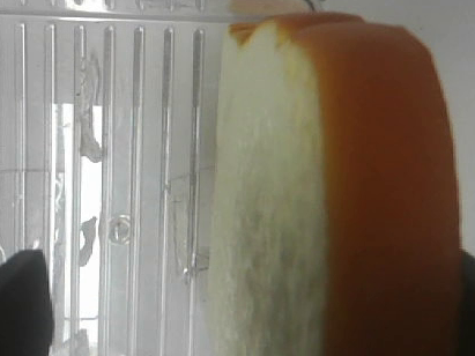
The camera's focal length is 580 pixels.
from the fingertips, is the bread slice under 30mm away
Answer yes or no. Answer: No.
